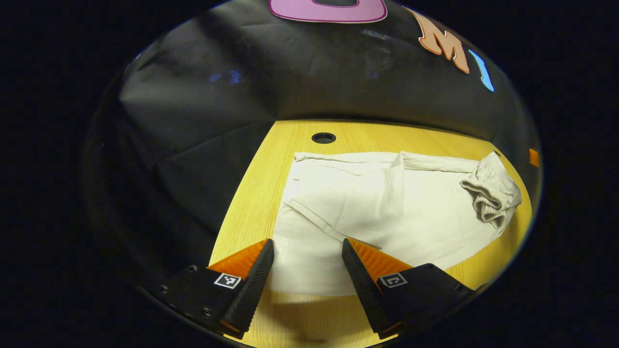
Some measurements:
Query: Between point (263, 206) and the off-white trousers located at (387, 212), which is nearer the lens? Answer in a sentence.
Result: Comparing the off-white trousers located at (387, 212) and point (263, 206), the smaller distance from the camera belongs to the off-white trousers located at (387, 212).
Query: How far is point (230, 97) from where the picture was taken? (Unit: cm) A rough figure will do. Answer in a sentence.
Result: Along the camera's viewing axis, point (230, 97) is 31 cm out.
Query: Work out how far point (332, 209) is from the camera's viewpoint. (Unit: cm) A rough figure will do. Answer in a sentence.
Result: Point (332, 209) appears at a camera distance of 19 cm.
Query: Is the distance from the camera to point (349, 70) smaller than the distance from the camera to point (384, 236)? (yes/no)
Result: no
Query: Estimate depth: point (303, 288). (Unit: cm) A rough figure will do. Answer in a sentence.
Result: Point (303, 288) has a depth from the camera of 11 cm.
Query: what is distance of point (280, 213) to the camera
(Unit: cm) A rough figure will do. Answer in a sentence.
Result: In this image, the depth of point (280, 213) is roughly 19 cm.
